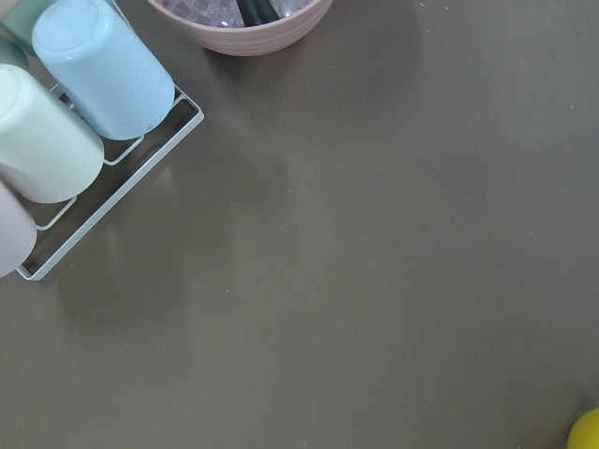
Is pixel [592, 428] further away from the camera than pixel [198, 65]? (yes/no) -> no
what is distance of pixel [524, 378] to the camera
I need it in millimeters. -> 380mm
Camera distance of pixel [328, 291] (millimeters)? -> 399mm
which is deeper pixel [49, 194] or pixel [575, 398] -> pixel [575, 398]
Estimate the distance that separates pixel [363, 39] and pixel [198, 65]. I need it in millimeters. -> 171mm
